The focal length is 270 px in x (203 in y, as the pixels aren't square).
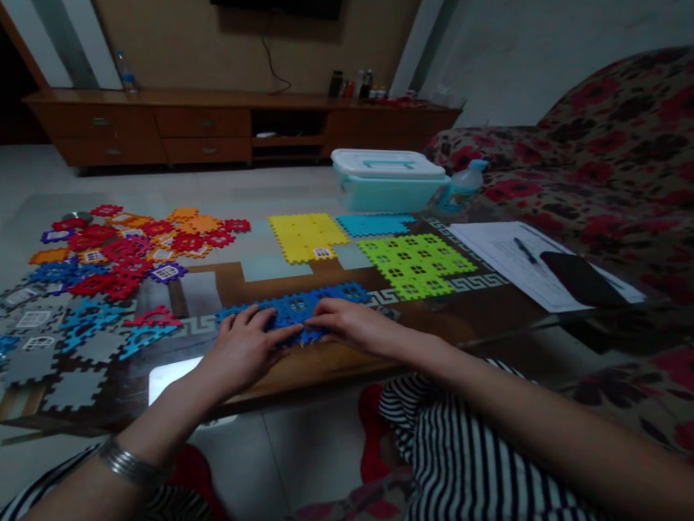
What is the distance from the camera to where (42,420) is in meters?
0.277

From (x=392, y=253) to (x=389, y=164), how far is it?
0.316 meters

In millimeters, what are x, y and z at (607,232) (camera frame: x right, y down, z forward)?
(768, -117, 996)

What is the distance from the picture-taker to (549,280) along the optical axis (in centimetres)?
61.6

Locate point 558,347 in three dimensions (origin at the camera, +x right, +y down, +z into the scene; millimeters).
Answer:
(678, 379, 1060)

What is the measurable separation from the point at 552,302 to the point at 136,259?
2.378 feet

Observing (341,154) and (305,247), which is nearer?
(305,247)

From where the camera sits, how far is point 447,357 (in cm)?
30.1

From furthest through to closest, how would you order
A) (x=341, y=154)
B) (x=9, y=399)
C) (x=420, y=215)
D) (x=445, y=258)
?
(x=420, y=215), (x=341, y=154), (x=445, y=258), (x=9, y=399)

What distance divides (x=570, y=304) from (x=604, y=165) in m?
1.319

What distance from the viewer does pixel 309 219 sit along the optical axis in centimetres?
61.5

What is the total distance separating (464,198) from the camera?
703mm

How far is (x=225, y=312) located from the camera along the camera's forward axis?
1.226 ft

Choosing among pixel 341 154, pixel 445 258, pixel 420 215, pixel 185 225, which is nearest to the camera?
pixel 185 225

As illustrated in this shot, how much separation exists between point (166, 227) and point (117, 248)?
11.0 centimetres

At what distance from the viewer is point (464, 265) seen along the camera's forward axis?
1.917 feet

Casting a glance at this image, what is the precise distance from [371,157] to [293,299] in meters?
0.534

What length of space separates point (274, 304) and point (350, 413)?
489 mm

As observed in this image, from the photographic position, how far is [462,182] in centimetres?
67.4

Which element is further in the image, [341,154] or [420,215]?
[420,215]

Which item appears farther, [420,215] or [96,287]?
[420,215]

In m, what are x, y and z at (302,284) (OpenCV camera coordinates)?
(-0.145, 0.102, 0.851)

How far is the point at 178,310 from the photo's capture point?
67.8 cm
